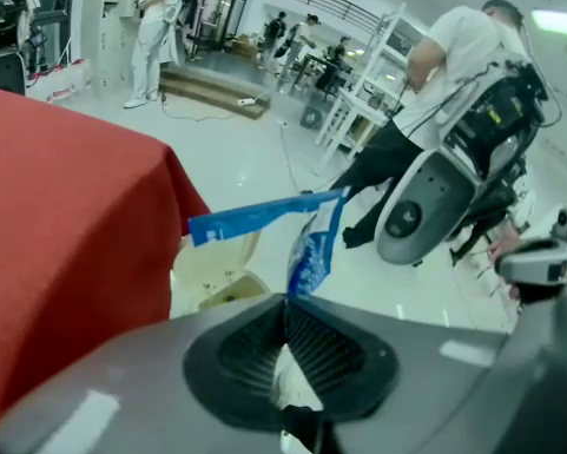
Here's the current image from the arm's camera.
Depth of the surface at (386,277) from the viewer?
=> From the viewpoint of this photo, the surface at (386,277) is 4.0 ft away.
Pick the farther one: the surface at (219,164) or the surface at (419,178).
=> Looking at the surface at (219,164) and the surface at (419,178), the one further back is the surface at (219,164).
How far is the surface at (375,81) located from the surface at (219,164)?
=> Between the surface at (375,81) and the surface at (219,164), the distance is 6.4 ft.
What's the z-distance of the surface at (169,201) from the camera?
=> The photo places the surface at (169,201) at a depth of 0.4 ft.
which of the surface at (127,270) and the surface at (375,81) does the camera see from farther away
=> Between the surface at (375,81) and the surface at (127,270), the one that lies farther from the camera is the surface at (375,81).
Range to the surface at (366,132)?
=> The distance between the lens and the surface at (366,132) is 6.3 ft.
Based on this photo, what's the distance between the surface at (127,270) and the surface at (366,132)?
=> The 3D distance between the surface at (127,270) and the surface at (366,132) comes to 8.1 ft.
